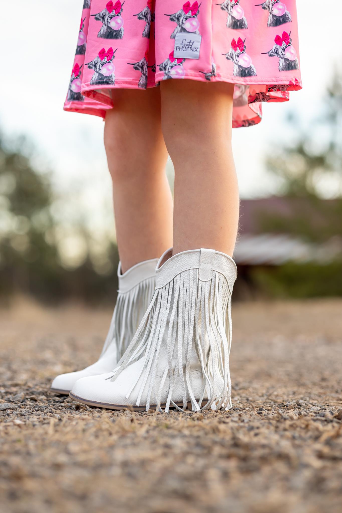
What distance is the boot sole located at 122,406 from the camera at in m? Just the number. 0.982
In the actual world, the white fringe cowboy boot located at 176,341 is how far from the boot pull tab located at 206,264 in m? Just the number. 0.117
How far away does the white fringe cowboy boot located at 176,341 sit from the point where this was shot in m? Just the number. 1.001
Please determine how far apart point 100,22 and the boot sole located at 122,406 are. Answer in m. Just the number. 0.553
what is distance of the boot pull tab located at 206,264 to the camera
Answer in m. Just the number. 0.994
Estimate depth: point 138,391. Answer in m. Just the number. 0.983
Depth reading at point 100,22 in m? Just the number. 1.033
